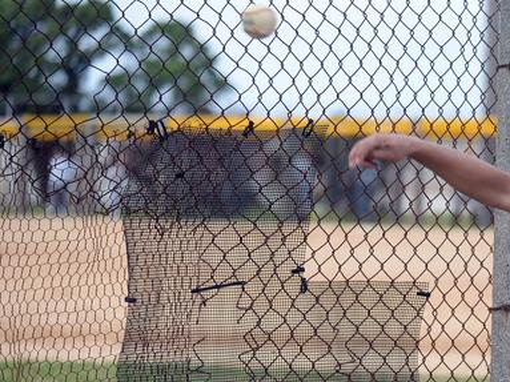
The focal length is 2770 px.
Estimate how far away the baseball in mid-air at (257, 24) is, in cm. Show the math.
Edge pixels: (241, 22), (278, 22)
Real span ≈ 11.4 cm
Span in the image = 278 − 241 = 37 px
Depth = focal length × real span ÷ span in the image = 2770 × 11.4 ÷ 37 = 853.5 cm
